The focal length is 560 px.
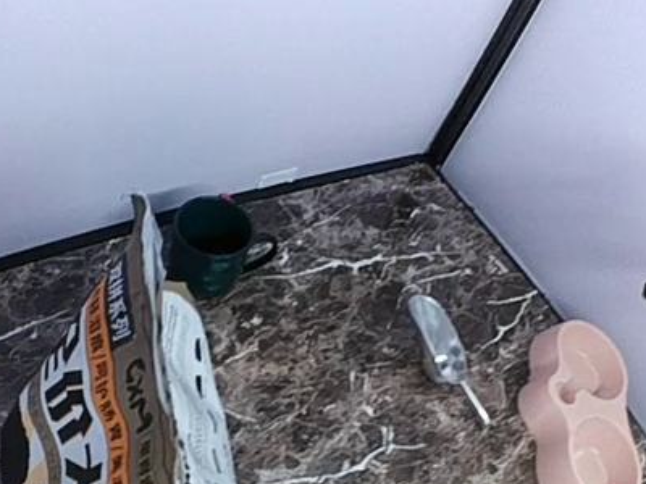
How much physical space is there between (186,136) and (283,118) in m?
0.141

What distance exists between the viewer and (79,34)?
45.7 cm

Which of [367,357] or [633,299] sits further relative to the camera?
[633,299]

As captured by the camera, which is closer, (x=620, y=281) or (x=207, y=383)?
(x=207, y=383)

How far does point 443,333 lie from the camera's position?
2.115ft

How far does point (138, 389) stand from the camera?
0.795 feet

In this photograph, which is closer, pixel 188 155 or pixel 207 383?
pixel 207 383

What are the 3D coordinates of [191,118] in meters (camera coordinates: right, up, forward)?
(-0.151, 0.146, 0.626)

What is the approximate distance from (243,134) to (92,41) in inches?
10.27

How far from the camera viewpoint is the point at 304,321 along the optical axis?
65.3cm

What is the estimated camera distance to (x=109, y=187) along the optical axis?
0.622m

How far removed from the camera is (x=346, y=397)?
0.602 metres

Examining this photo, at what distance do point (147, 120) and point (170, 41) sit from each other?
0.101 m

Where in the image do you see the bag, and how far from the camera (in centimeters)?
(123, 458), 23.7 centimeters

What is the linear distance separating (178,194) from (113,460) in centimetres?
50.4

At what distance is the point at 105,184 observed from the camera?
2.027 ft

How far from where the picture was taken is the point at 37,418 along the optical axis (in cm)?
30.3

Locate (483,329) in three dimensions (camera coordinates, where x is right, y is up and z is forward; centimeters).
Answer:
(22.4, -11.9, 74.3)
